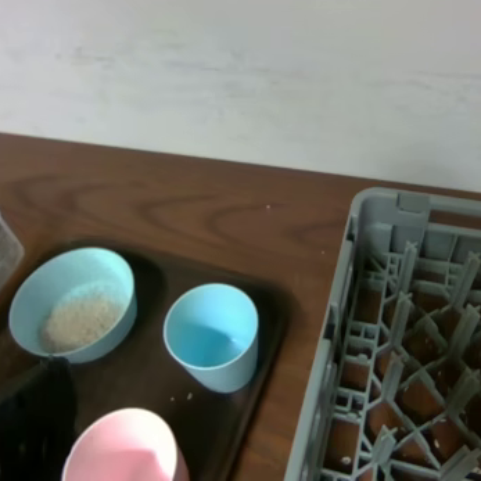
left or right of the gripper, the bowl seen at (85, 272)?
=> left
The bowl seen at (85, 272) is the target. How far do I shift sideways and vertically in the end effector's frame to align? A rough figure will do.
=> left by 22cm / down by 17cm
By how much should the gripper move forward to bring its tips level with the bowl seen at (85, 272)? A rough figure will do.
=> 35cm
